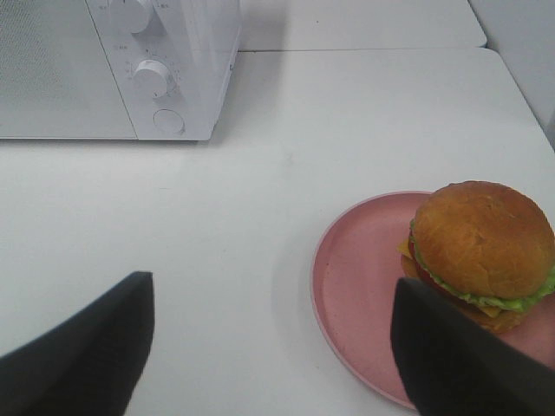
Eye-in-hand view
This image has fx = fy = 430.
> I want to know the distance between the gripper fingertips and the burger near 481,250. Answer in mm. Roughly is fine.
around 217mm
